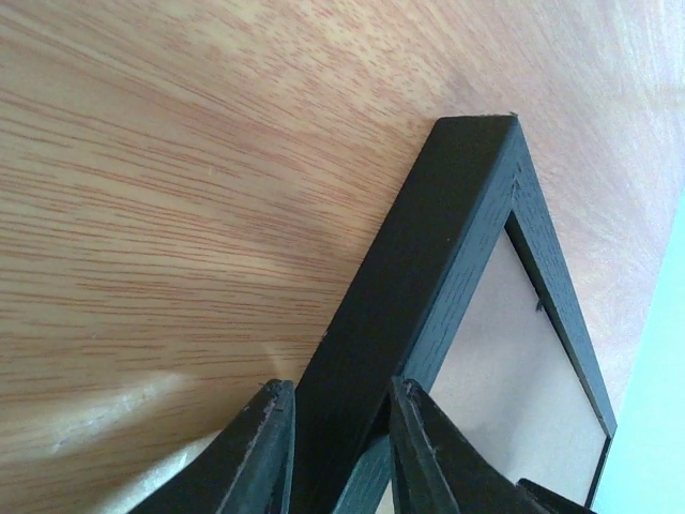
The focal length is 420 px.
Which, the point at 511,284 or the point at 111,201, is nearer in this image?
the point at 111,201

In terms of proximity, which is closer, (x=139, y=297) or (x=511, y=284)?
(x=139, y=297)

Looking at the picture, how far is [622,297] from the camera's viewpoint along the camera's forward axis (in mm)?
426

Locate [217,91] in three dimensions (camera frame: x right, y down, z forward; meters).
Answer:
(-0.022, -0.030, 0.077)

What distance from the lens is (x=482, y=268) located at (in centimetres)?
11.4

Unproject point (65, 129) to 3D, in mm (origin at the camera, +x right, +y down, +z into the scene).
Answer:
(-40, -18, 61)

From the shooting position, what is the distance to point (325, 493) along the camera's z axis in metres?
0.09

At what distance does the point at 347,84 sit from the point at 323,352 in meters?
0.07

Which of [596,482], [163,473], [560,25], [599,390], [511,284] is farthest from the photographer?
[596,482]

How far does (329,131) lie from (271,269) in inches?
1.37

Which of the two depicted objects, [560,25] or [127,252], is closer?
[127,252]

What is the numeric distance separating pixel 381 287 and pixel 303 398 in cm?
3.4

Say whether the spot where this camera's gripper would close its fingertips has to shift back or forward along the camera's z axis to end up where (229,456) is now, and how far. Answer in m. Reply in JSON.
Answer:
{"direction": "back", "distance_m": 0.035}

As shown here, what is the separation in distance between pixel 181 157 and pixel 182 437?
57mm

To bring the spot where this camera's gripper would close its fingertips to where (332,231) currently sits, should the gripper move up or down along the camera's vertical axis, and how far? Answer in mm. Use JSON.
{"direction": "up", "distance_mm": 39}

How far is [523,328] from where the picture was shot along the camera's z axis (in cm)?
16.7

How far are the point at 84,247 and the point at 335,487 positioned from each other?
0.225ft

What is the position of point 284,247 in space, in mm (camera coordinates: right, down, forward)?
(-12, -1, 95)

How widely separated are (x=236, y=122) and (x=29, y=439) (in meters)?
0.06

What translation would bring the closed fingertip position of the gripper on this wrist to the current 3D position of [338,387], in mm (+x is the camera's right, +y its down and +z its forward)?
(-1, -2, 5)

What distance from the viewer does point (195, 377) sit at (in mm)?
86

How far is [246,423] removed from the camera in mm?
70

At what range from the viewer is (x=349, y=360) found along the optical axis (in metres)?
0.10

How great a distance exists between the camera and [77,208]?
6.4 centimetres

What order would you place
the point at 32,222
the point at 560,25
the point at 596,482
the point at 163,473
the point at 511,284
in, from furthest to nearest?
1. the point at 596,482
2. the point at 560,25
3. the point at 511,284
4. the point at 163,473
5. the point at 32,222

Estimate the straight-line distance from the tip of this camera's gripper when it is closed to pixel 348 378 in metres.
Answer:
0.006

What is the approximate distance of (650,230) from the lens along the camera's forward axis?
1.538 feet
